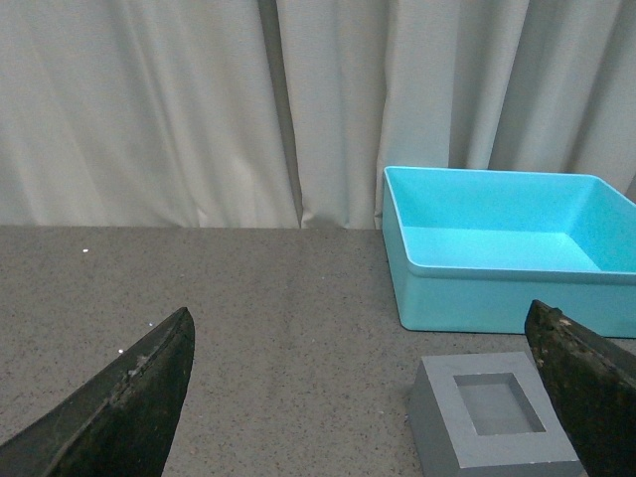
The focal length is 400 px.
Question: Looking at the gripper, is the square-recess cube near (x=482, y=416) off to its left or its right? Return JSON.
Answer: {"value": "right"}

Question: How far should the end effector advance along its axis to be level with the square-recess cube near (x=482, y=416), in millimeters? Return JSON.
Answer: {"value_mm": 112}

